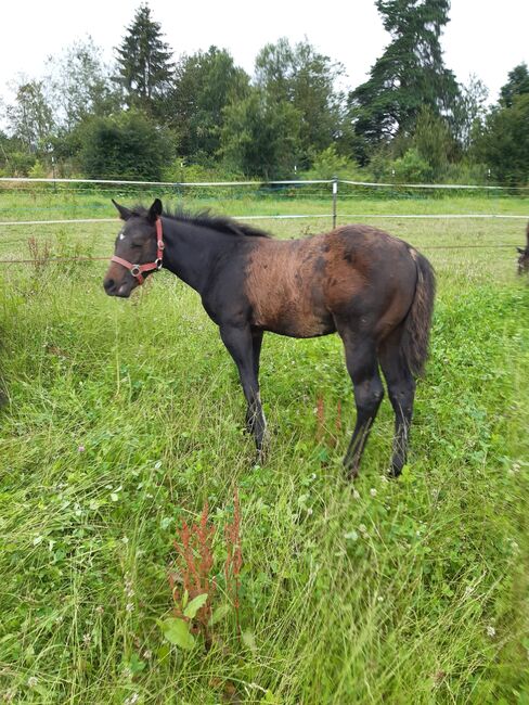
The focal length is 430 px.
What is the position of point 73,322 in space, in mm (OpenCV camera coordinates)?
(-1990, -310, 4512)

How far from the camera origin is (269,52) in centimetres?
3731

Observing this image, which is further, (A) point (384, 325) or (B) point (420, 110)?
(B) point (420, 110)

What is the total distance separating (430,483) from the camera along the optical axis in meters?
2.53

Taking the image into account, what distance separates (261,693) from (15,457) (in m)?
2.11

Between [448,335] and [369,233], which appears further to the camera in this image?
[448,335]

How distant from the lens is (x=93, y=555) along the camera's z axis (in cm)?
214

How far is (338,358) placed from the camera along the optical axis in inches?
172

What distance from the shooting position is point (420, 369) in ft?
9.78

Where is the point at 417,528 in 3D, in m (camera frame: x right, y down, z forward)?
(0.75, 0.86, 2.12)

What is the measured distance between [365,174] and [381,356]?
86.7ft

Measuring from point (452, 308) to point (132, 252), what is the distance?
3.83 metres

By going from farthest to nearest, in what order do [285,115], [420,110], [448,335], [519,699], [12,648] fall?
[420,110] → [285,115] → [448,335] → [12,648] → [519,699]

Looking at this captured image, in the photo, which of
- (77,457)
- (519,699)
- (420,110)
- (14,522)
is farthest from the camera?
(420,110)

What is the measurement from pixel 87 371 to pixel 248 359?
1.67 m

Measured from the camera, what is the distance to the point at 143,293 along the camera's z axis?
555 centimetres

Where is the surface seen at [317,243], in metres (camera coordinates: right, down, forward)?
(0.37, -0.76, 3.03)

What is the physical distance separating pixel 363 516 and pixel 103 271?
19.2 ft

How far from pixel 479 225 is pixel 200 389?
46.4 feet

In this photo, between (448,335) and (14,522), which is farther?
(448,335)

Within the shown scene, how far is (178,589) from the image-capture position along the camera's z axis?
1.92 m

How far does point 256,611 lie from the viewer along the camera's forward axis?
179cm

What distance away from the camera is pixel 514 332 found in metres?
4.66
